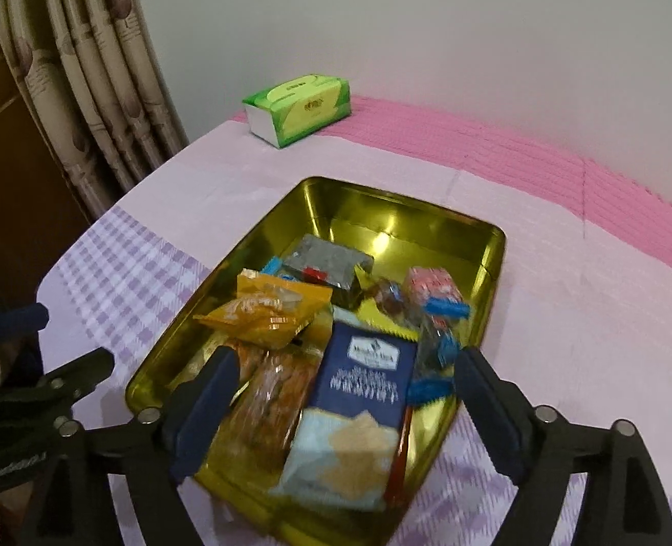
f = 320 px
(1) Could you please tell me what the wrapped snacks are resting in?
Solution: A shiny gold tray
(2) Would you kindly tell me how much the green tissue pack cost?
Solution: I'm afraid I can't tell its price from the photo.
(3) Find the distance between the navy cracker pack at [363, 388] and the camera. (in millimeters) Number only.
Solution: 168
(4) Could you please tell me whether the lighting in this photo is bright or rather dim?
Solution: Rather dim
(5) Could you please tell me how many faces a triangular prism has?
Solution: Five faces
